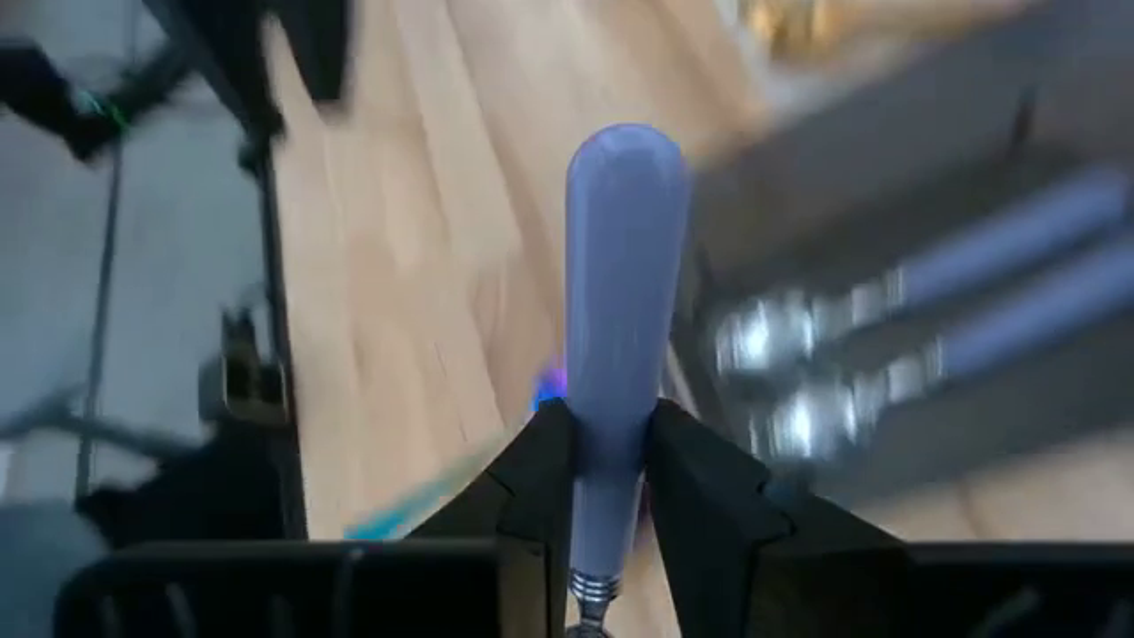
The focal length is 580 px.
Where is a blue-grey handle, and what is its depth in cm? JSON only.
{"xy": [628, 174], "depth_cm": 7.8}
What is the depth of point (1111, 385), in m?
0.208
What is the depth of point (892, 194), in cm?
26.6
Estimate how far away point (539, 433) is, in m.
0.088
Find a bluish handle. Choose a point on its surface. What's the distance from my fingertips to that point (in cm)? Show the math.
Where the fingertips would meet: at (618, 419), depth: about 10.9 cm
Bluish handle: at (1081, 293), depth: about 21.9 cm
Forward = object depth - fingertip depth = 21.9 - 10.9 = 11.0 cm
Right of the fingertips: about 18.9 cm
Down from the fingertips: about -2.9 cm
Distance = sqrt(forward^2 + right^2 + down^2) = sqrt(11.0^2 + 18.9^2 + (-2.9)^2) = 22.1 cm
